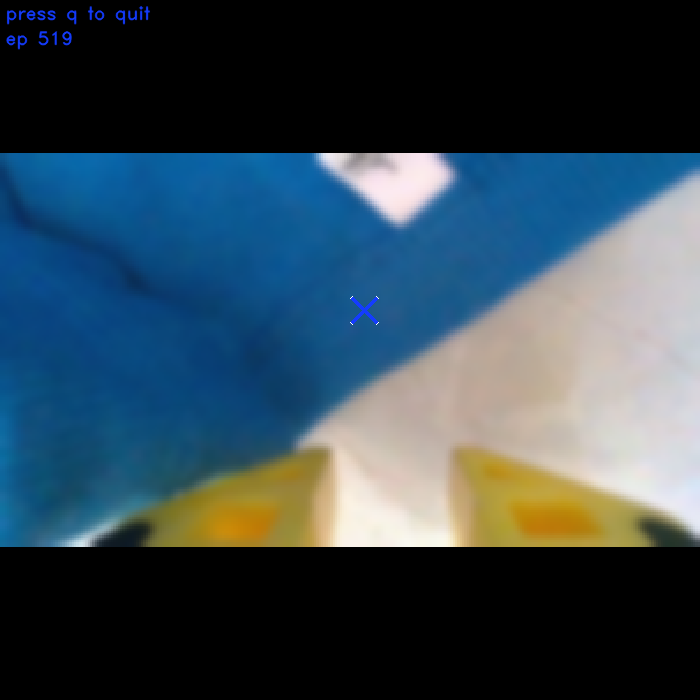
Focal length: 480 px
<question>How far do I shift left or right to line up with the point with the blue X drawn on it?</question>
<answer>0.5 cm to the left</answer>
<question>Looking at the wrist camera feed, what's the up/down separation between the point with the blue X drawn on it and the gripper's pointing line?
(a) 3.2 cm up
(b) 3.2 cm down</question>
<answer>(a)</answer>
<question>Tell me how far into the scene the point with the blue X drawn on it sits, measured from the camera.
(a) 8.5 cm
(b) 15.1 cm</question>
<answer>(a)</answer>
